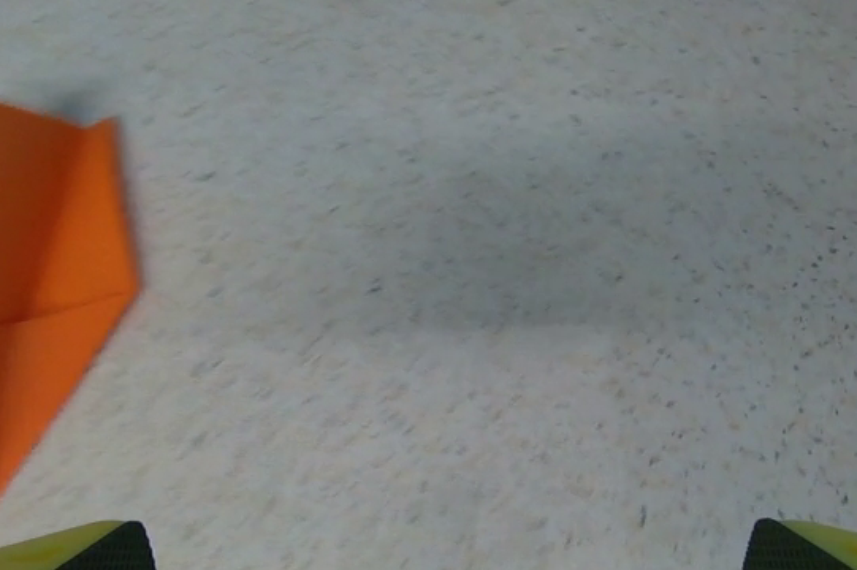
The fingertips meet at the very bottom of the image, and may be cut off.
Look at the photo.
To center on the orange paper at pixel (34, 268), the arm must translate left.
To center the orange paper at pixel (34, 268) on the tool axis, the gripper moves 189 mm left and 30 mm down.
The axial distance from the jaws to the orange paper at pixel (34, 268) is 196 mm.
